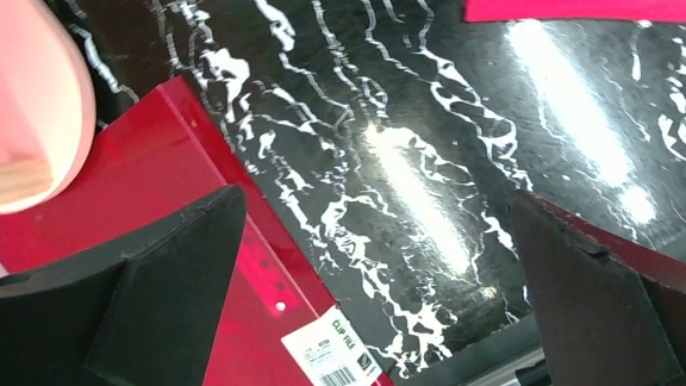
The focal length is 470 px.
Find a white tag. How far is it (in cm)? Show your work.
Position in the image: (326, 348)
Edges: (307, 375), (359, 339)
Span in pixels = √((359 - 307)² + (375 - 339)²) = 63 px
Actual span ≈ 5.4 cm
Distance from the camera = focal length · actual span / span in pixels = 470 · 5.4 / 63 = 40.3 cm
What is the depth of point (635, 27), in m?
0.320
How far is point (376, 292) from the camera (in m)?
0.376
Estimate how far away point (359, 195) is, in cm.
36.5
